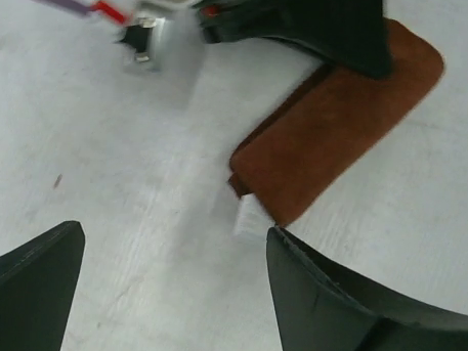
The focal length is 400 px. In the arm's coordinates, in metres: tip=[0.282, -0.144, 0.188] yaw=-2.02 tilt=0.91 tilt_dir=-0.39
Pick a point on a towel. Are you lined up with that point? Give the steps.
Towel: at (338, 121)
Where the gripper would land if lowered vertically: (197, 214)
Gap right in the picture ≈ 0.098 m
Gap up in the picture ≈ 0.066 m
Picture right, in the arm's axes = (cos(yaw), sin(yaw)) = (cos(-2.02), sin(-2.02)) = (-0.434, -0.901)
Picture up, in the arm's axes = (-sin(yaw), cos(yaw)) = (0.901, -0.434)
Move = gap right × picture right + gap up × picture up = 0.098 × (-0.434, -0.901) + 0.066 × (0.901, -0.434) = (0.017, -0.117) m
Goal = tip + move = (0.282, -0.144) + (0.017, -0.117) = (0.299, -0.261) m
Length of the move = √(0.017² + (-0.117)²) = 0.118 m
Lined up (within 0.02 m)? 0.118 ≥ 0.02, so no
